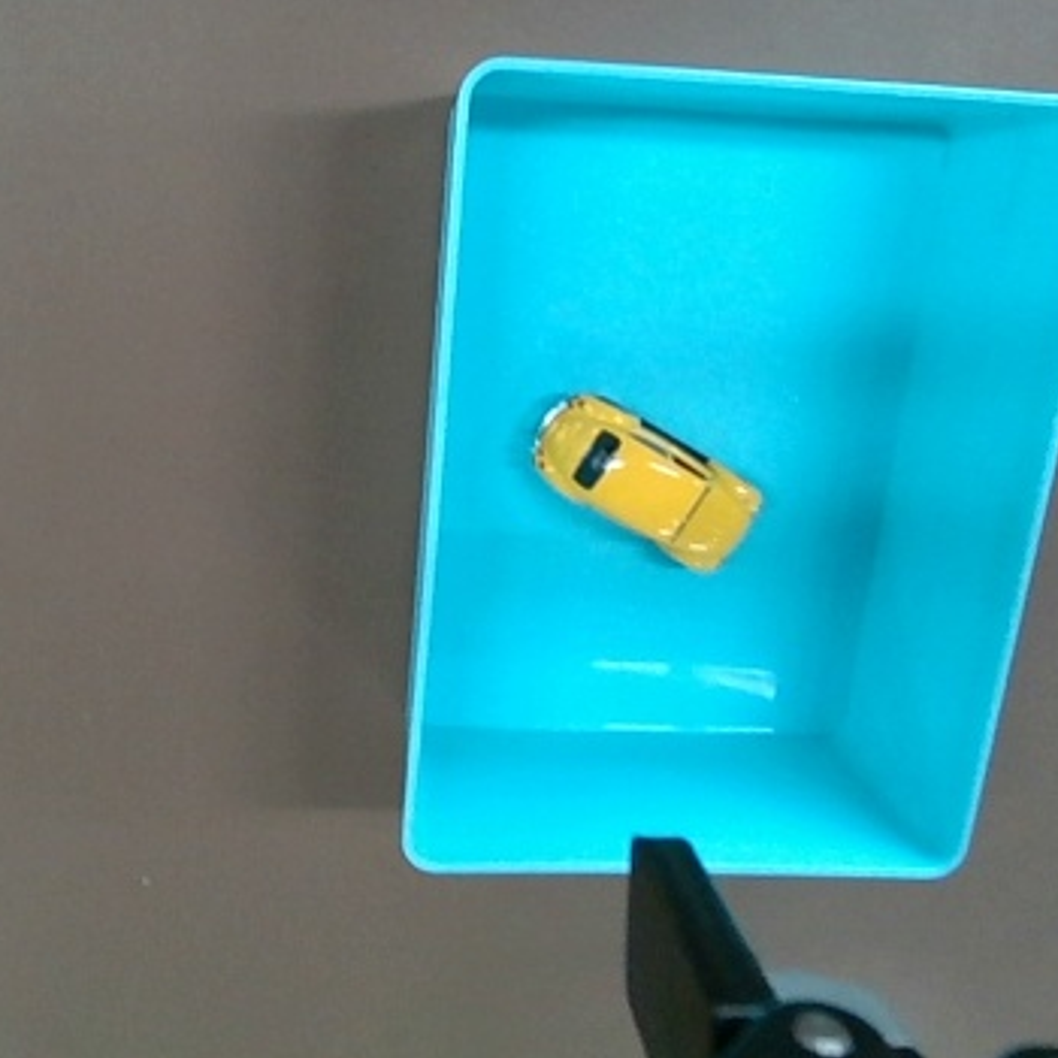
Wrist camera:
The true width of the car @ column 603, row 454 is 45 mm.
